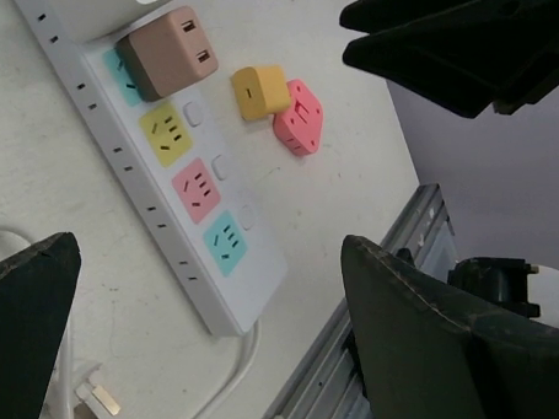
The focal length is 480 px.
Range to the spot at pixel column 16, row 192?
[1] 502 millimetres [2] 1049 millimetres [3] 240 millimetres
3
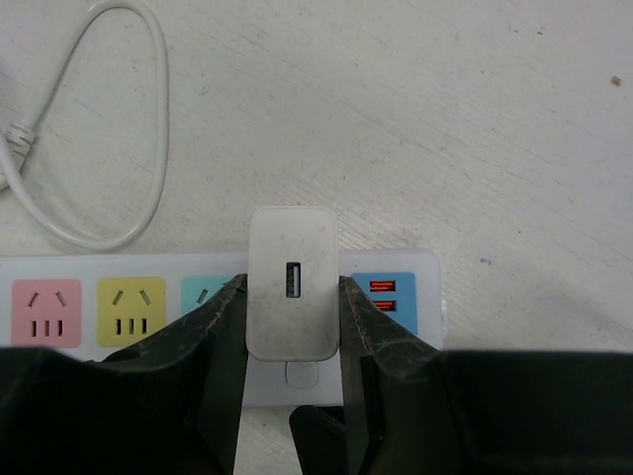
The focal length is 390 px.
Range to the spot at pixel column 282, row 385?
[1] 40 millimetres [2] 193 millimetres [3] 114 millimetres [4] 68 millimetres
2
